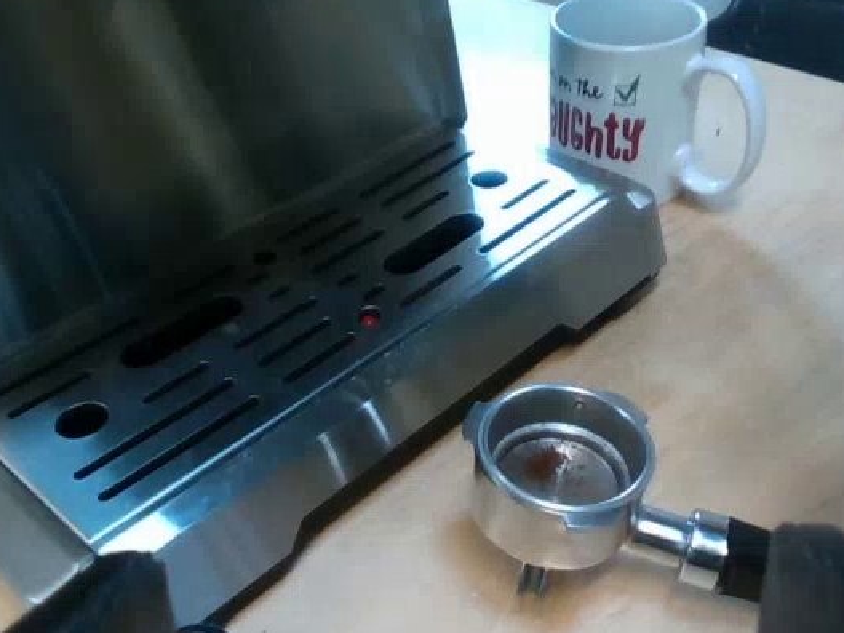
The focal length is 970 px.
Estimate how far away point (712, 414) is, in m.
0.419
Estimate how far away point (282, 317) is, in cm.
39.6
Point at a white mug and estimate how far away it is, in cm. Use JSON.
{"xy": [622, 88], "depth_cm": 49.4}
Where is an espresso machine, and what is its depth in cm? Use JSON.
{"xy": [159, 128], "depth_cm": 39.6}
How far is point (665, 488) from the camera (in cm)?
38.9
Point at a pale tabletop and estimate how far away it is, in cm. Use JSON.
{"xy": [814, 354], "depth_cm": 44.5}
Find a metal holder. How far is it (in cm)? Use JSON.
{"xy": [558, 464], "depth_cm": 34.1}
